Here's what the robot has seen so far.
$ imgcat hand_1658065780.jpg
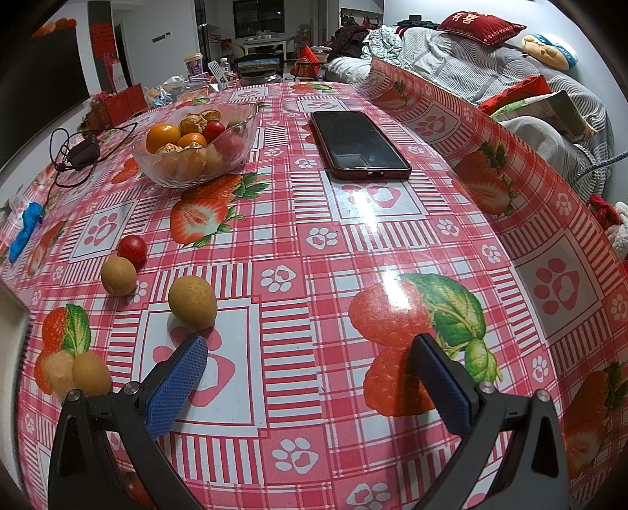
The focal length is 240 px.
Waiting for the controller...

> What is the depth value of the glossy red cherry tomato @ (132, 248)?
0.130 m
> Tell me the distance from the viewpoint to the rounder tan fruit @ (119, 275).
0.110 m
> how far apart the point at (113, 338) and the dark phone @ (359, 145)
0.254 m
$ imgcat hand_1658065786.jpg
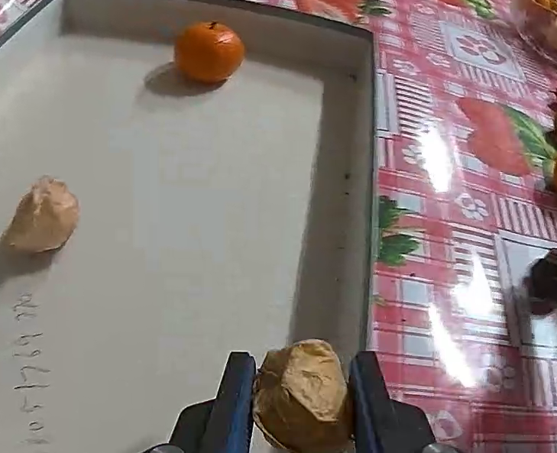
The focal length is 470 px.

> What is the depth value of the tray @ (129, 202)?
0.195 m
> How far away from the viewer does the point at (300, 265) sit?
0.190 m
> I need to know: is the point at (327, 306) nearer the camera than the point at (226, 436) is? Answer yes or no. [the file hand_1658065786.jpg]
no
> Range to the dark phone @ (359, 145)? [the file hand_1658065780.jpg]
0.208 m
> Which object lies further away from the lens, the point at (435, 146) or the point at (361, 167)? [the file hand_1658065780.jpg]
the point at (435, 146)
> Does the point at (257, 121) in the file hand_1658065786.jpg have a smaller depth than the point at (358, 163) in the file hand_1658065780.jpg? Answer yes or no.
no
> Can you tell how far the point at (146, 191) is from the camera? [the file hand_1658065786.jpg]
0.201 m
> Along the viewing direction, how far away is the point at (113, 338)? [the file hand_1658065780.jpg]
0.107 m
